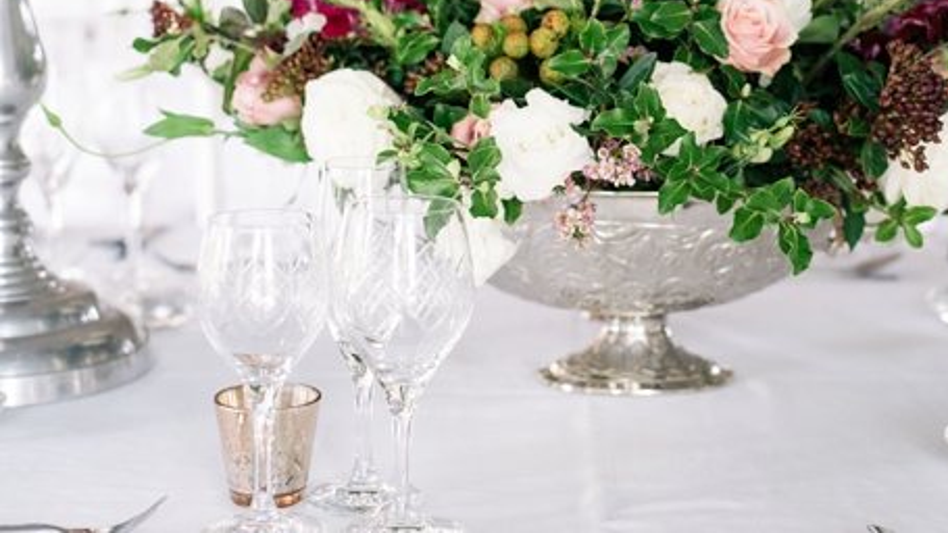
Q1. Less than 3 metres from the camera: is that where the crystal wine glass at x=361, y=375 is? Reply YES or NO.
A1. YES

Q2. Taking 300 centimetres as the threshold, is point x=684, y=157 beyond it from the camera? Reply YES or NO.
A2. NO

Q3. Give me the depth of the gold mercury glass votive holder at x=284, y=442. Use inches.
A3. Somewhere near 54.8 inches.

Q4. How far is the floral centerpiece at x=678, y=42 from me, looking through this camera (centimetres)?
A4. Roughly 154.4 centimetres.

